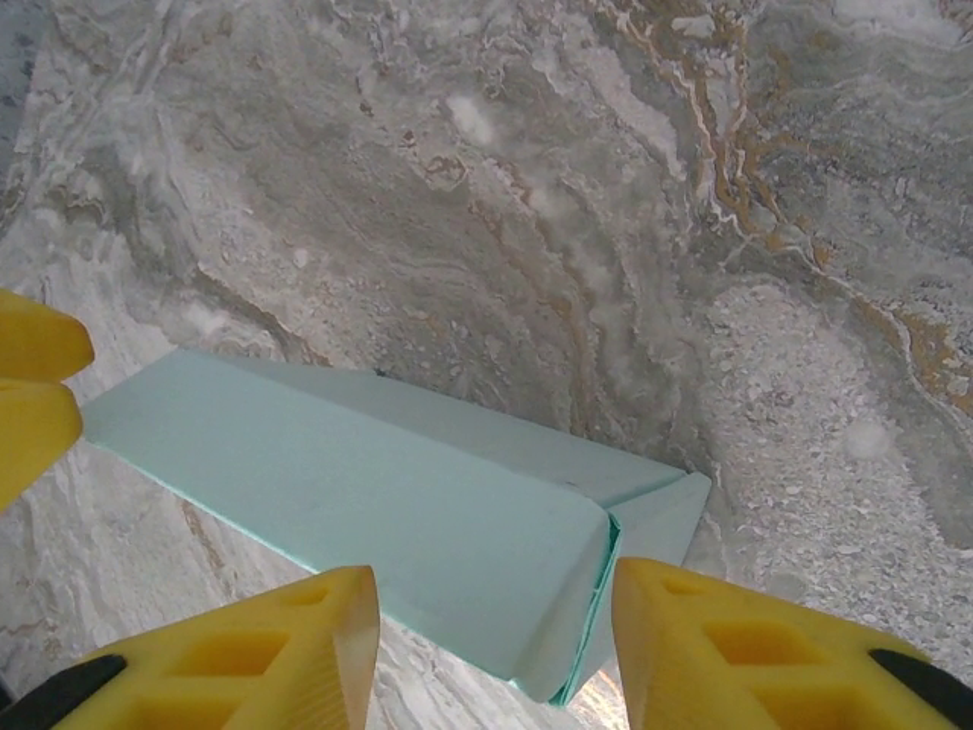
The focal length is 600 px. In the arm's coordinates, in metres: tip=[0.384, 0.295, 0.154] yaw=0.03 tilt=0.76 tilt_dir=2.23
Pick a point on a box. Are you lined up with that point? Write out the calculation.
Box: pixel (365, 510)
Going straight down, the gripper lands at: (547, 568)
Gap right in the picture ≈ -0.043 m
Gap up in the picture ≈ 0.009 m
Picture right, in the arm's axes = (cos(yaw), sin(yaw)) = (cos(0.03), sin(0.03)) = (1.000, 0.030)
Picture up, in the arm's axes = (-sin(yaw), cos(yaw)) = (-0.030, 1.000)
Move = gap right · picture right + gap up · picture up = -0.043 · (1.000, 0.030) + 0.009 · (-0.030, 1.000) = (-0.043, 0.008) m
New position = tip + move = (0.384, 0.295) + (-0.043, 0.008) = (0.341, 0.303) m
Distance to move = √((-0.043)² + 0.008²) = 0.044 m
Lined up (within 0.02 m)? 0.044 ≥ 0.02, so no
